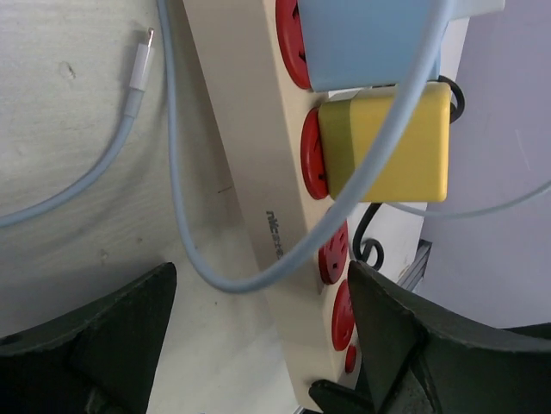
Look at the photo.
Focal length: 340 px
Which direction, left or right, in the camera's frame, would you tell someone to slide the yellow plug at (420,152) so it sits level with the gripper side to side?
left
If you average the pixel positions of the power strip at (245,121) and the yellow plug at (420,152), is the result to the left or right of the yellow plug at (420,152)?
left
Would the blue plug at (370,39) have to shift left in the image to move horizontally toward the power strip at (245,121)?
yes
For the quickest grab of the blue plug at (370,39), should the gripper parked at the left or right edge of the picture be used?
right
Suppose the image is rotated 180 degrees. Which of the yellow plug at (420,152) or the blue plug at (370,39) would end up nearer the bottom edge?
the blue plug
